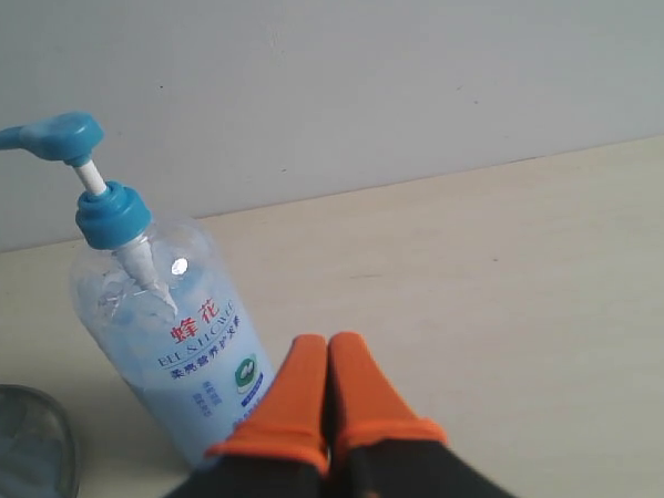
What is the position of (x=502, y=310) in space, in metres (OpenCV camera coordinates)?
(0.136, 0.049, 0.444)

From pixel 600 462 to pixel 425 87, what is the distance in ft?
1.139

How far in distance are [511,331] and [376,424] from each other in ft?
1.241

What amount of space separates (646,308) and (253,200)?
1.296 ft

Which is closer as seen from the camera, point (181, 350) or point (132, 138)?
point (181, 350)

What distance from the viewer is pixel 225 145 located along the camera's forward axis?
0.572m

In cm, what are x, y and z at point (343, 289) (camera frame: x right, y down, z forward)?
(1.0, 3.7, 49.9)

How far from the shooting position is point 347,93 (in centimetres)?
53.2

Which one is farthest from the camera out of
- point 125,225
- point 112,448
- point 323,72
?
point 323,72

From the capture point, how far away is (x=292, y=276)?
527 mm

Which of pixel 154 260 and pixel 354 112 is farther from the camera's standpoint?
pixel 354 112

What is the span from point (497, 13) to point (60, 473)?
1.690ft

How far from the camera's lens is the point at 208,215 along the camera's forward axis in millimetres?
634

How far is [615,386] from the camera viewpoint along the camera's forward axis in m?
0.378

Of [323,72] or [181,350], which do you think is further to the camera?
[323,72]

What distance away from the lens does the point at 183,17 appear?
1.585 ft

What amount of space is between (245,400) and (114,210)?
152mm

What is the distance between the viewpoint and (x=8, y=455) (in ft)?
1.442

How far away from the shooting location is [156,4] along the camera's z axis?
0.476 metres

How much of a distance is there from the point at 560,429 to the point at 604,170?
290 mm

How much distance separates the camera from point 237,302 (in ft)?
1.136

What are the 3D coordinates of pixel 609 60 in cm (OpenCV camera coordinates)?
(25.7, -17.5, 50.9)

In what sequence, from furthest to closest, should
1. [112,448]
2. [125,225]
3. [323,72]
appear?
[323,72] > [112,448] > [125,225]
